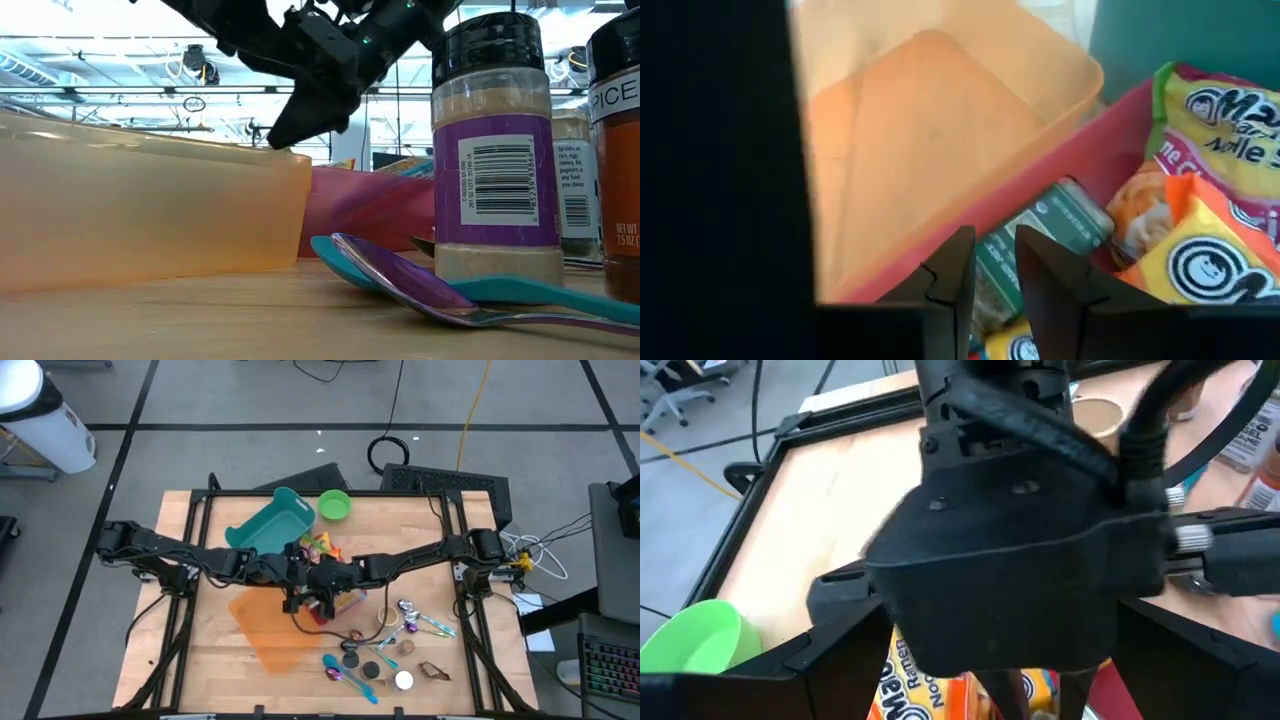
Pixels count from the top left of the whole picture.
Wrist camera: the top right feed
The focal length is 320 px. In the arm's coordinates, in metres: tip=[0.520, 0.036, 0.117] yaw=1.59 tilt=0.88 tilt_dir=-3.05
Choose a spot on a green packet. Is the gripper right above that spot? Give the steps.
Green packet: pixel (1050, 225)
Spot straight below the gripper: (993, 273)
Gap right in the picture ≈ 0.029 m
Gap up in the picture ≈ 0.022 m
Picture right, in the arm's axes = (cos(yaw), sin(yaw)) = (cos(1.59), sin(1.59)) = (-0.019, 1.000)
Picture up, in the arm's axes = (-sin(yaw), cos(yaw)) = (-1.000, -0.019)
Move = gap right × picture right + gap up × picture up = 0.029 × (-0.019, 1.000) + 0.022 × (-1.000, -0.019) = (-0.023, 0.029) m
New position = tip + move = (0.520, 0.036) + (-0.023, 0.029) = (0.497, 0.065) m
Length of the move = √((-0.023)² + 0.029²) = 0.037 m
Lined up (within 0.02 m)? 0.037 ≥ 0.02, so no
